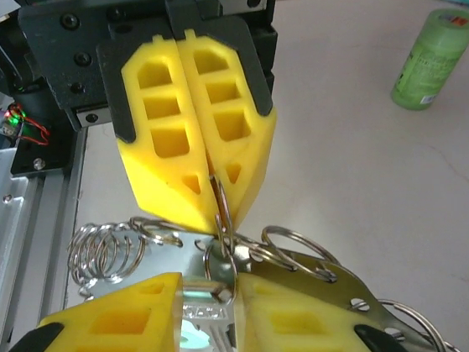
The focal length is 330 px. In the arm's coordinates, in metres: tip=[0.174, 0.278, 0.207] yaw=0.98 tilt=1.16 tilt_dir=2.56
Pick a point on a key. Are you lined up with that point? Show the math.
Key: at (207, 313)
Where the gripper would land if lowered straight down: (209, 297)
Gap right in the image ~ -0.001 m
Gap up in the image ~ -0.002 m
Image right, in the arm's axes = (cos(yaw), sin(yaw)) = (cos(0.98), sin(0.98)) = (0.557, 0.830)
Image up, in the arm's axes = (-sin(yaw), cos(yaw)) = (-0.830, 0.557)
Move = gap right * image right + gap up * image up = -0.001 * (0.557, 0.830) + (-0.002) * (-0.830, 0.557) = (0.001, -0.002) m
Target = tip + move = (0.174, 0.278) + (0.001, -0.002) = (0.175, 0.276) m
Distance to move = sqrt(0.001**2 + (-0.002)**2) = 0.002 m
Lined up (within 0.02 m)? 0.002 < 0.02, so yes
